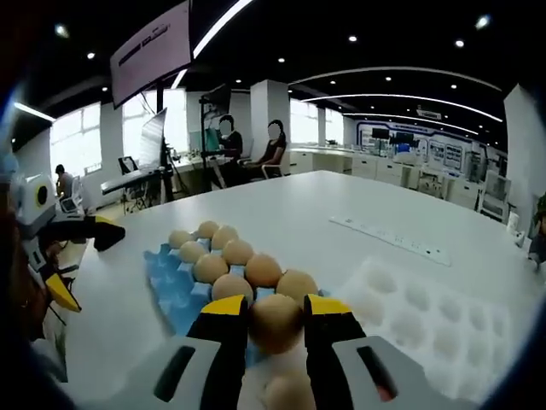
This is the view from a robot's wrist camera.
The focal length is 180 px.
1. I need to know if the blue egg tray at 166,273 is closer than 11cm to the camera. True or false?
False
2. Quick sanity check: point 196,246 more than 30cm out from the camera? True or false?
False
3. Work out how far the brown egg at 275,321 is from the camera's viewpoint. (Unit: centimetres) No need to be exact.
9
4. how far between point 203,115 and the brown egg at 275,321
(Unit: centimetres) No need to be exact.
194
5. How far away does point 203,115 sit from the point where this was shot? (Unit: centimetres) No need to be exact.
155
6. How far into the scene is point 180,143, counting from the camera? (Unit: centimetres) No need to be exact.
387
